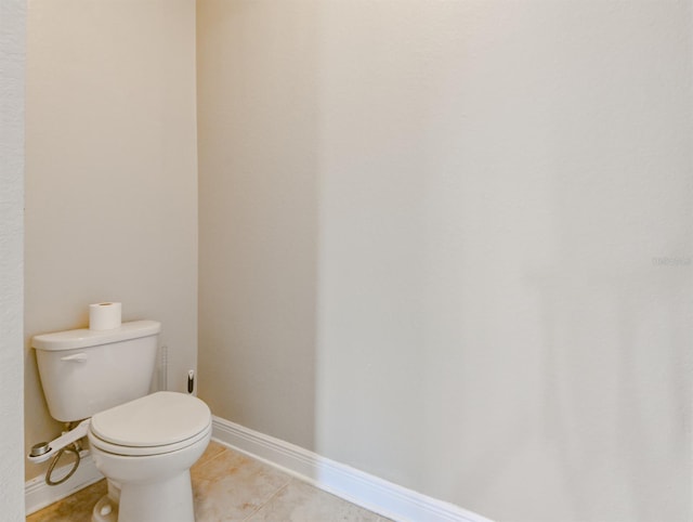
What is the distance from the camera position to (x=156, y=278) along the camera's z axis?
1.59 metres

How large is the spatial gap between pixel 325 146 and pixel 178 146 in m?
0.85

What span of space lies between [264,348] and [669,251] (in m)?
1.46

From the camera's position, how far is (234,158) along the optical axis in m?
1.60

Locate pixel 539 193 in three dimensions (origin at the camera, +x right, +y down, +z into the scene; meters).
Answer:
(0.58, -0.20, 0.98)

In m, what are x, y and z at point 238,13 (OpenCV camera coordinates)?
(-0.51, -1.17, 1.55)

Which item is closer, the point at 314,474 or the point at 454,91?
the point at 454,91

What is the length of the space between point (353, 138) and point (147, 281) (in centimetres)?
117

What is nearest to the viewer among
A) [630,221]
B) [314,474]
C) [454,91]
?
[630,221]

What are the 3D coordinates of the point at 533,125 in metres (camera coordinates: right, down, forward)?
(0.56, -0.41, 0.98)

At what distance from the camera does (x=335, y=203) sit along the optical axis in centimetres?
132

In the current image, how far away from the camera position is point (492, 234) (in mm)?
1047

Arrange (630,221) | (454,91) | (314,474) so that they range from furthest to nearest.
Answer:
(314,474)
(454,91)
(630,221)

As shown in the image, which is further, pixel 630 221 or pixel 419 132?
pixel 419 132

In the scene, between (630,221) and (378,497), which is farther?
(378,497)

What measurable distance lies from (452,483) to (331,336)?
0.66 m

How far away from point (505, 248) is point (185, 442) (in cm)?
117

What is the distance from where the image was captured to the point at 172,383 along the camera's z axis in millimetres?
1687

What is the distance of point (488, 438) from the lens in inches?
41.8

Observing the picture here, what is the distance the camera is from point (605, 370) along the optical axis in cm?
91

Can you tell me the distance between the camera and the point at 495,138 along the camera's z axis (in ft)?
3.39

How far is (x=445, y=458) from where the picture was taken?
3.70 ft

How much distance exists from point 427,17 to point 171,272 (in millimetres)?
1560
